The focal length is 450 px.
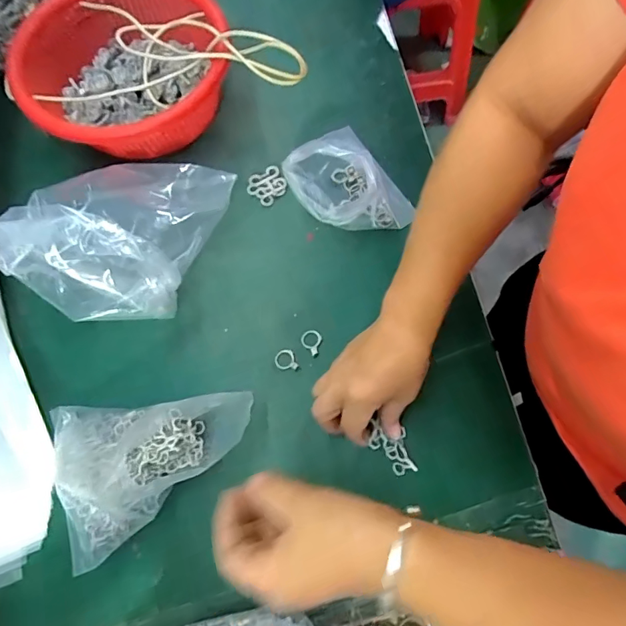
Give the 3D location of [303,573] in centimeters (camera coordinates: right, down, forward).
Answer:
(-0.4, 14.3, 25.3)

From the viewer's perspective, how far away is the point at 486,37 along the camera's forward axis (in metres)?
1.328

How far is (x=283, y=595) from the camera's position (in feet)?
0.838

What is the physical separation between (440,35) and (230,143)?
3.693 feet

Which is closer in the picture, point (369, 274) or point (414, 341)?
point (414, 341)

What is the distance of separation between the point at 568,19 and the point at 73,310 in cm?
45.5

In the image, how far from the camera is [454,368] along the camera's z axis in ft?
1.447

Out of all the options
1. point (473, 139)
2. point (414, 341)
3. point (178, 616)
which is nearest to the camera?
point (473, 139)

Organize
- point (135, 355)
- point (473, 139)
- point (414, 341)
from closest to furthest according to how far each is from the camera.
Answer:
1. point (473, 139)
2. point (414, 341)
3. point (135, 355)

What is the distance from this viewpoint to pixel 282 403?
442 mm

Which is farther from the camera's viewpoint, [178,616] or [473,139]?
[178,616]

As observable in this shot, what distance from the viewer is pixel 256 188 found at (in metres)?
0.514

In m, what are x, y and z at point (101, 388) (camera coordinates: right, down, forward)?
(-0.204, 0.072, 0.458)

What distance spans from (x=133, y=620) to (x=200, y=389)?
0.194 meters

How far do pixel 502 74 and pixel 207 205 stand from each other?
0.310m

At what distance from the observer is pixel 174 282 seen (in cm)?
44.2

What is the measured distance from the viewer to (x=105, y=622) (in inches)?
15.69

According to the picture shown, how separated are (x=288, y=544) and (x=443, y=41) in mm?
1495

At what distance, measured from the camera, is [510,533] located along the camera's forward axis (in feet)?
1.279

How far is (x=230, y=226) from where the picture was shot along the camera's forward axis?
509 mm

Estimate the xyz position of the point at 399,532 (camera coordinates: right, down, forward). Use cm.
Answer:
(4.8, 12.1, 24.9)

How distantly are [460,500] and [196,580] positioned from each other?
0.241m

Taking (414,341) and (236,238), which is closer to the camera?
(414,341)
